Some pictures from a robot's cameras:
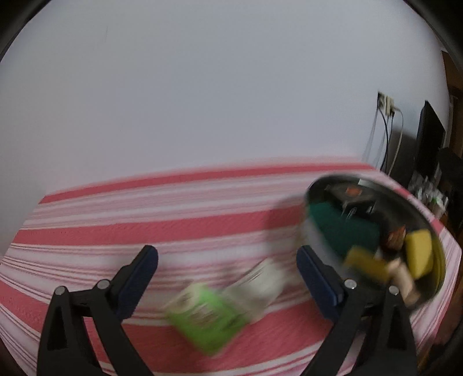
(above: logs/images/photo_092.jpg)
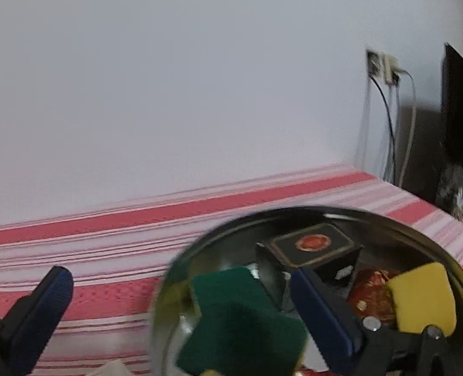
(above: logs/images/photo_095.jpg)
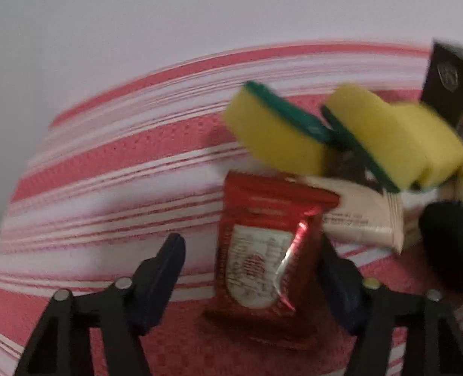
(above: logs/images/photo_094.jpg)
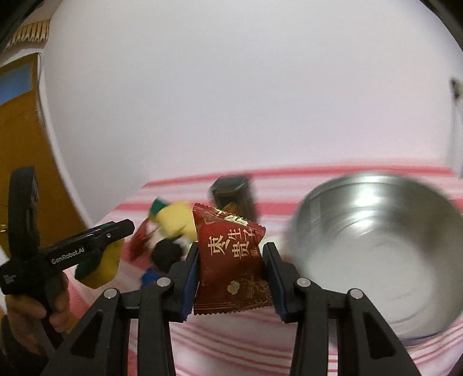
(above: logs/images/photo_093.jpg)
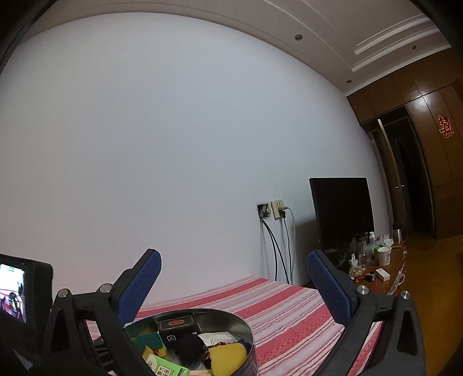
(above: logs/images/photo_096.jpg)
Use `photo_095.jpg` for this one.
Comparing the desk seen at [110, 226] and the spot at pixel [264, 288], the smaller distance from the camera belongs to the spot at pixel [264, 288].
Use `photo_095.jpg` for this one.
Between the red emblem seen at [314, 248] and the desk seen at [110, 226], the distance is 29.8cm.
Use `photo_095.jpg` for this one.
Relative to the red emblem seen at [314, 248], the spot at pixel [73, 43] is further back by 8.1cm.
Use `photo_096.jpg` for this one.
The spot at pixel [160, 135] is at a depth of 63.8cm.
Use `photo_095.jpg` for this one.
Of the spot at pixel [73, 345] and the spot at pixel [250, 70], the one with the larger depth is the spot at pixel [250, 70].
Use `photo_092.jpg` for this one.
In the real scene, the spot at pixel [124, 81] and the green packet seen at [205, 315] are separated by 45.8cm, point to point.
